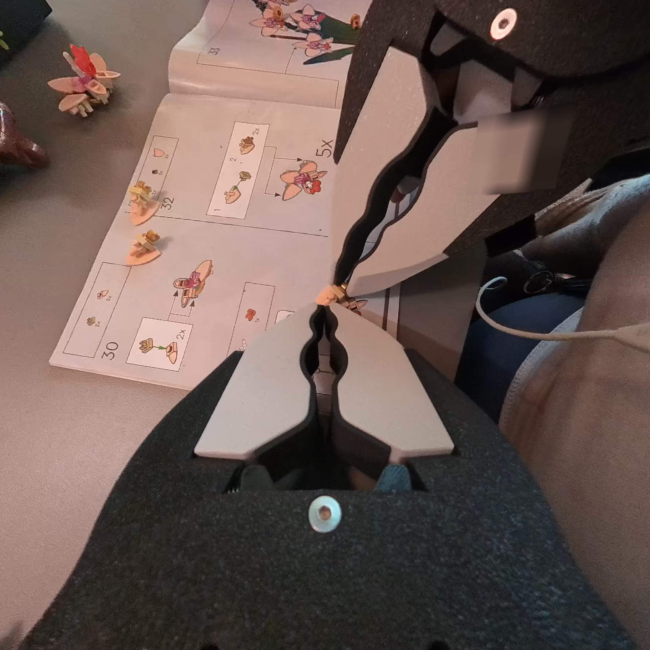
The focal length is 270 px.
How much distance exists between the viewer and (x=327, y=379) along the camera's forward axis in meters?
0.139

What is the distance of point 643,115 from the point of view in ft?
0.228

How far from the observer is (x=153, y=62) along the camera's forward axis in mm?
209

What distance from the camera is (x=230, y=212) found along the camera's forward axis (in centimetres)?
17.0

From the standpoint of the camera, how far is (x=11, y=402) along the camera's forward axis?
14.0cm

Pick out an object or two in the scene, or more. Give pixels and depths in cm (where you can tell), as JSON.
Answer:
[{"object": "built pink flower", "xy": [84, 84], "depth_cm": 18.6}, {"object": "open instruction booklet", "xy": [225, 246], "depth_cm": 16.3}, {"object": "cord", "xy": [510, 330]}]

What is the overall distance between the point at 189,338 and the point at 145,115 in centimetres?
17.2

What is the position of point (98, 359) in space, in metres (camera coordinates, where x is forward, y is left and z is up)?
(0.146, 0.121, -0.018)

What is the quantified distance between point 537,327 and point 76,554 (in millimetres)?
277

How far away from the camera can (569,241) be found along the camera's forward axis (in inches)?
7.17

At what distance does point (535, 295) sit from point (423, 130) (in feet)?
0.550

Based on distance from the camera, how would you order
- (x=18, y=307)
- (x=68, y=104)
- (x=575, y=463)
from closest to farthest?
(x=575, y=463) < (x=18, y=307) < (x=68, y=104)

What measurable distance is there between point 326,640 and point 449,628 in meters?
0.017

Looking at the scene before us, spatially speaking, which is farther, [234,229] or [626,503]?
[234,229]

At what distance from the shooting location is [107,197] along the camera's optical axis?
0.574ft

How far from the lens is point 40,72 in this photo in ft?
0.679

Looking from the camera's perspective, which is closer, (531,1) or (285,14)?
(531,1)

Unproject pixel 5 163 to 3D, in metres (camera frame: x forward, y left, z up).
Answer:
(0.174, 0.204, 0.103)
